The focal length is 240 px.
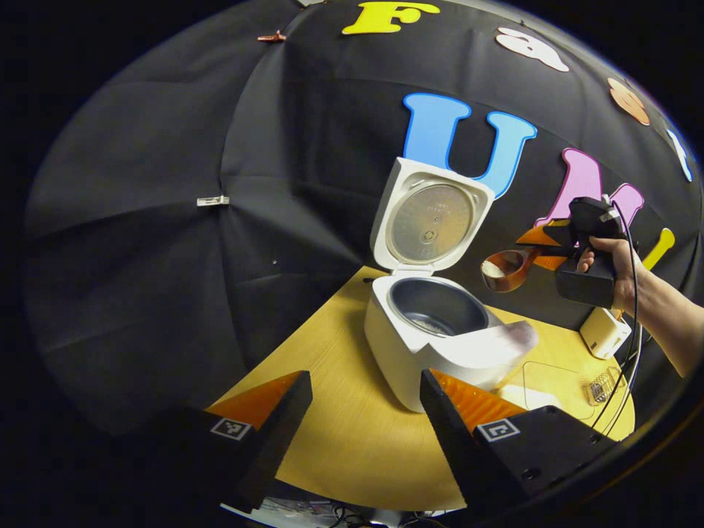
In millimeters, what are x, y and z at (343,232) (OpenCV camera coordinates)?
(-28, -114, 748)

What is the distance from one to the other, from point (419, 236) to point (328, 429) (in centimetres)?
42.7

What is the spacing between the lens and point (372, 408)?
31.5 centimetres

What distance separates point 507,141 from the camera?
15.70 inches

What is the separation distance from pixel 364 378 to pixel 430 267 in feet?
1.024

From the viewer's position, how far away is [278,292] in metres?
0.802

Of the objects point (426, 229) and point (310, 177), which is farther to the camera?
point (310, 177)

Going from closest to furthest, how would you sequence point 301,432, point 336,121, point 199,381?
point 301,432 → point 336,121 → point 199,381

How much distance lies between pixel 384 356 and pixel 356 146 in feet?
1.860

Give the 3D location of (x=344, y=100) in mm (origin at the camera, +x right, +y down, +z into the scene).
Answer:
(-31, -497, 487)

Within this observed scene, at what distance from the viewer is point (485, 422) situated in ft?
0.222

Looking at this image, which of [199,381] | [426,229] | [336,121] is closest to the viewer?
[426,229]

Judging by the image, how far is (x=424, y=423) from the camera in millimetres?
287

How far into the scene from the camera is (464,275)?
0.660m

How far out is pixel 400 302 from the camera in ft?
1.615

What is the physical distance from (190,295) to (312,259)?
430mm

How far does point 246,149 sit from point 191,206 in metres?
0.237

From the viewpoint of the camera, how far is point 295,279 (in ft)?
2.715

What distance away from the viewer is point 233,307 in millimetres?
690

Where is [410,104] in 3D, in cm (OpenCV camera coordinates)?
(13.3, -44.8, 43.9)

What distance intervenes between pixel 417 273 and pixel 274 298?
52.5 centimetres

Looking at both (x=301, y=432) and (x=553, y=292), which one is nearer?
(x=301, y=432)

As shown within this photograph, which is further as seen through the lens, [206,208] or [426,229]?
[206,208]
